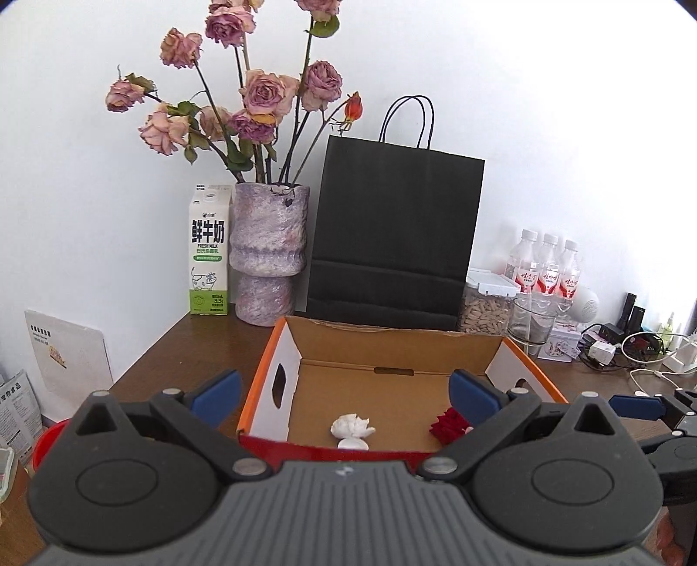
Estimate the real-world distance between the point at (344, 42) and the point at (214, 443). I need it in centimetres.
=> 66.8
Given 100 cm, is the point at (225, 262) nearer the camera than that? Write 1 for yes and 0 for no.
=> 1
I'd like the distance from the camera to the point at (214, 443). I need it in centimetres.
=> 6.6
